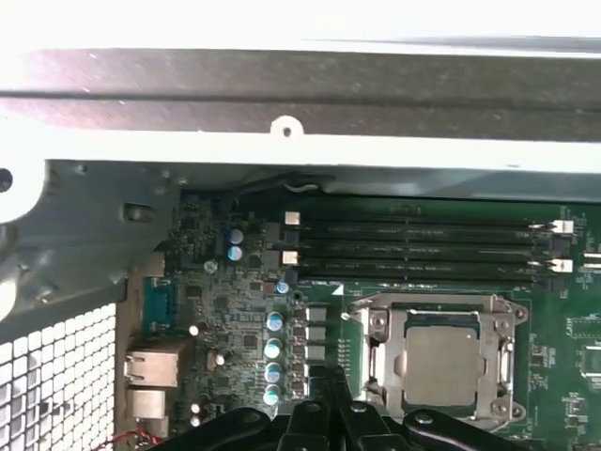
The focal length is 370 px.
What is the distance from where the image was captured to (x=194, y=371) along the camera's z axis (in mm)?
211

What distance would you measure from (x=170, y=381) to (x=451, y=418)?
0.134 meters

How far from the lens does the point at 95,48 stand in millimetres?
60

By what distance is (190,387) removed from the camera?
211 millimetres

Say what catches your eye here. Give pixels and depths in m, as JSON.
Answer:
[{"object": "cpu", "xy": [441, 365], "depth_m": 0.201}, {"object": "cover", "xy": [495, 349], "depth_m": 0.202}, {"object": "perforated grille", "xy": [56, 377], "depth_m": 0.133}]

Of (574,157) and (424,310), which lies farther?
(424,310)

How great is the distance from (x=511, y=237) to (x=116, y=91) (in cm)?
21.0

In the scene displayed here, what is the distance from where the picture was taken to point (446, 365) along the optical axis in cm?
20.1

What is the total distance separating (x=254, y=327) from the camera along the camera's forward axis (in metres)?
0.210

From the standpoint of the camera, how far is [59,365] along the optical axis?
0.442 feet

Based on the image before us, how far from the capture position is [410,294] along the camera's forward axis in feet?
0.683

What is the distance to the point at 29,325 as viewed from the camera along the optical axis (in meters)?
0.115

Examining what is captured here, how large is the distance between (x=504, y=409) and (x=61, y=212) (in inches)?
9.04

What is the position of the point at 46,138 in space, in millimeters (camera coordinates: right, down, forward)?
(-42, -15, 62)

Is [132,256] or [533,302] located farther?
[533,302]

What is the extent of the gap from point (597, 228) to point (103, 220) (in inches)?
9.81

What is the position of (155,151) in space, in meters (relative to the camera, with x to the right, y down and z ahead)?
(-0.024, -0.013, 0.062)
